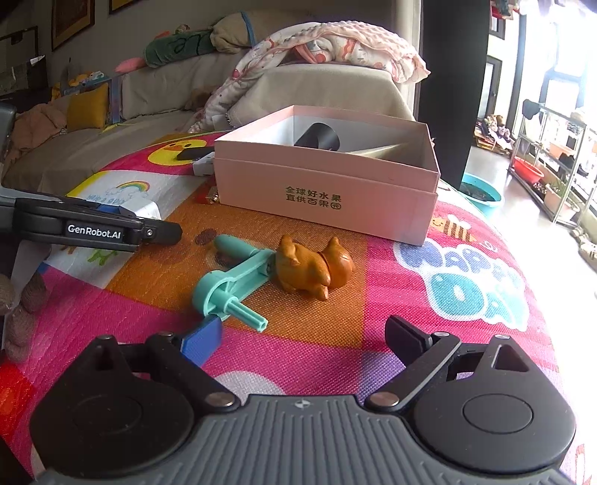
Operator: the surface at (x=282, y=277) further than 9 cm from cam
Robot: Yes
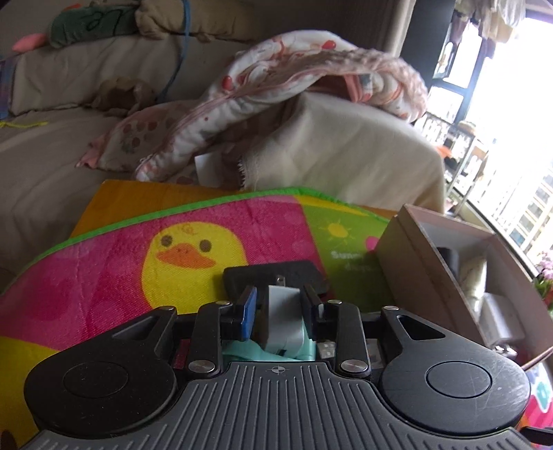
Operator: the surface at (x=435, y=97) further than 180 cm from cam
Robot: Yes
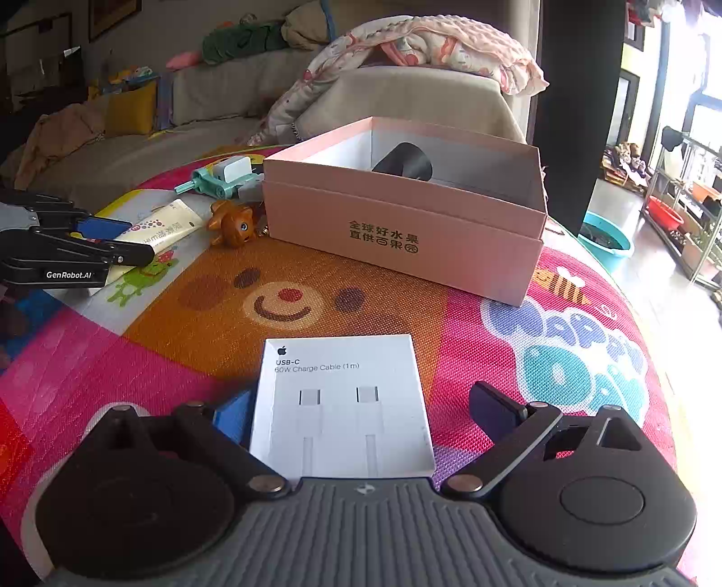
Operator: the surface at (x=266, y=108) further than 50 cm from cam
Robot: Yes
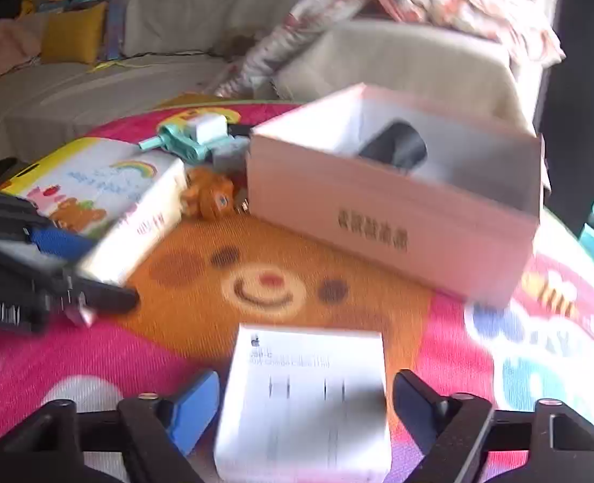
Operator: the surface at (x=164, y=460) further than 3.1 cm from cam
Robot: Yes
